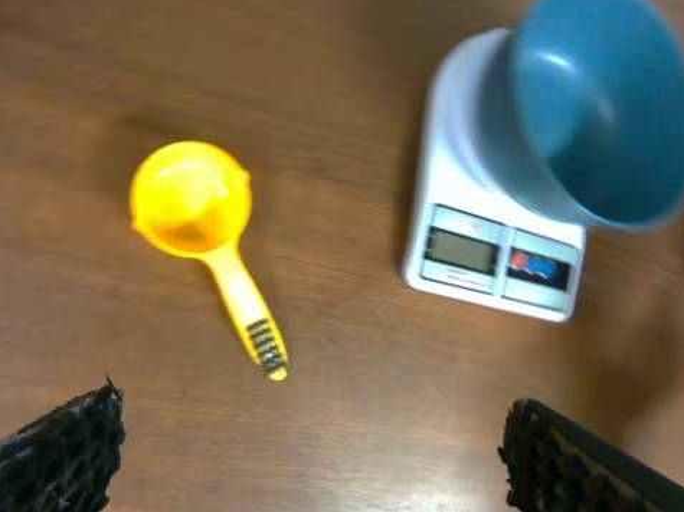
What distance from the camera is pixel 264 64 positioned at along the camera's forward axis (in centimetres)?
32.1

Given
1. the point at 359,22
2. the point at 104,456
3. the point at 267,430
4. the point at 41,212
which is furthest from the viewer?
the point at 359,22

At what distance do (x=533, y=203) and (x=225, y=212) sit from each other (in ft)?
0.65

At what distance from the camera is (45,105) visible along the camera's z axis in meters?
0.26

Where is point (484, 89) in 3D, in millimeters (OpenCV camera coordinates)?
(94, -110, 312)

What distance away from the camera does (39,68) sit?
0.27 metres

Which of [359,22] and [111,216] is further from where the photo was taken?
[359,22]

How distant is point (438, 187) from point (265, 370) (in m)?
0.18

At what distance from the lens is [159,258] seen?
28.0cm

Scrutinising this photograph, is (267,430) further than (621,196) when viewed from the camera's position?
No

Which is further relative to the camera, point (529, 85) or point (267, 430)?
point (529, 85)

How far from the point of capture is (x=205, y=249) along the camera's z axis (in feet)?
0.88

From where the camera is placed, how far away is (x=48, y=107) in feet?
0.87

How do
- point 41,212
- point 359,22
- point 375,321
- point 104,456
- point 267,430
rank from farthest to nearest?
1. point 359,22
2. point 375,321
3. point 267,430
4. point 41,212
5. point 104,456

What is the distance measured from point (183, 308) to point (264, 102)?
0.487 ft

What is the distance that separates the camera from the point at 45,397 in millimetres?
249

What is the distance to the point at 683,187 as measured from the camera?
0.33 meters

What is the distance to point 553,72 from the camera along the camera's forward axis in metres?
0.37

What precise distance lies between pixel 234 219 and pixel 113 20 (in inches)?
5.84

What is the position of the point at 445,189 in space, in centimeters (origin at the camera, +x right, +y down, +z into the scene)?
(7.5, -4.9, 34.3)

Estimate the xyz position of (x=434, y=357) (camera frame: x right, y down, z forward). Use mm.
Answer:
(68, 75, 350)

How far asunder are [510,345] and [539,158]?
168mm

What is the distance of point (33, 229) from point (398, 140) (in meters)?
0.25
